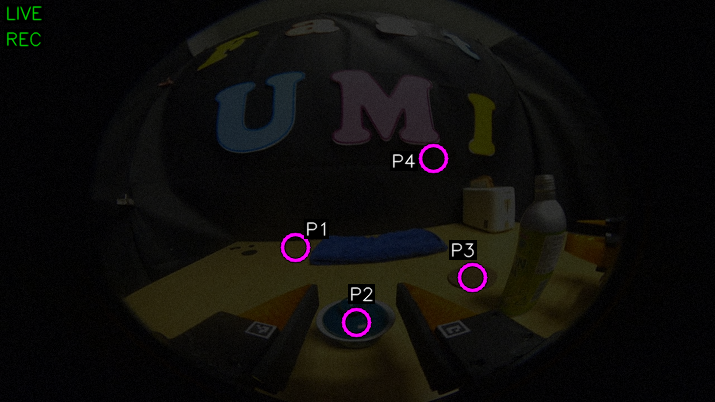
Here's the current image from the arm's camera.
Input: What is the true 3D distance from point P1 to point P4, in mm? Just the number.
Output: 566
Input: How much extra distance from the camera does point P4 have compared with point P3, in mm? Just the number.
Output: 307
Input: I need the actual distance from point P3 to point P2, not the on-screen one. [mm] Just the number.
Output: 234
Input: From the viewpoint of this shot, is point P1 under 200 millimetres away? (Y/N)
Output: N
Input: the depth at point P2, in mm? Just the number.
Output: 124
